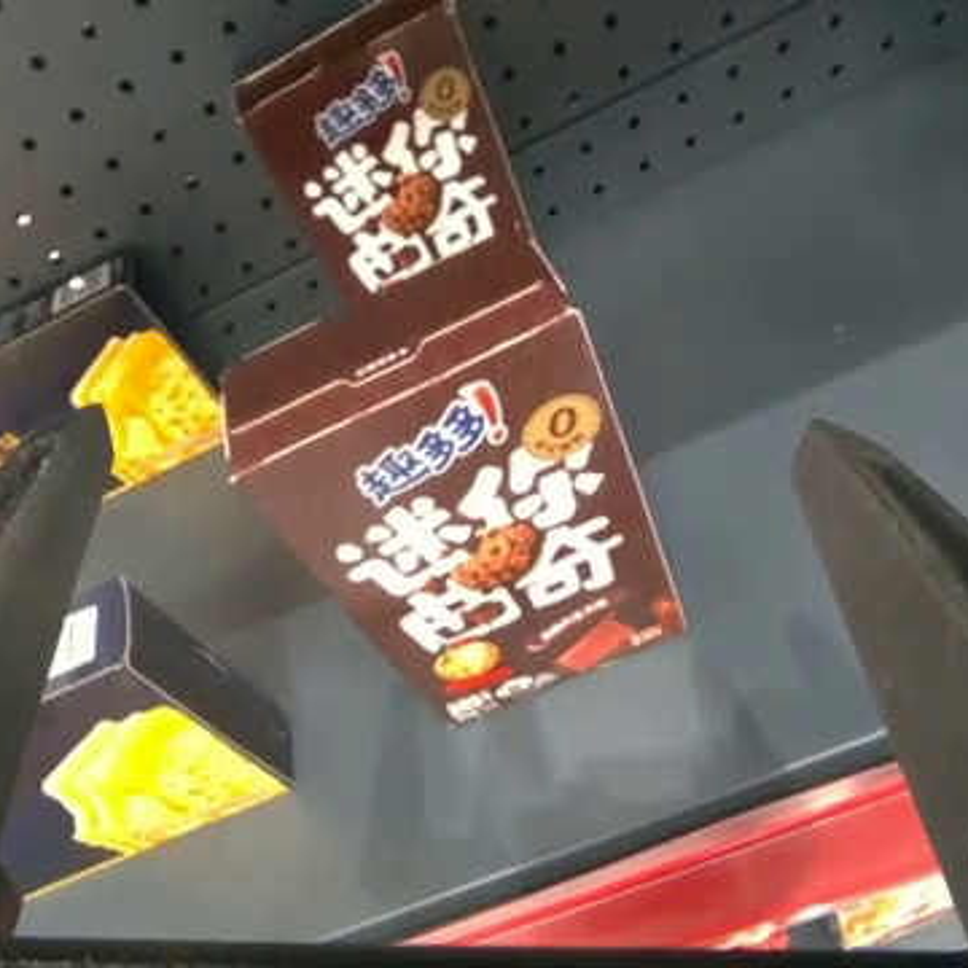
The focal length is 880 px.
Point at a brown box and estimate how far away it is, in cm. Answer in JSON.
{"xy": [426, 447], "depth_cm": 21.3}
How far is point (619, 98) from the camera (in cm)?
41.9
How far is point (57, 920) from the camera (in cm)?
33.3
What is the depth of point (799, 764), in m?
0.27
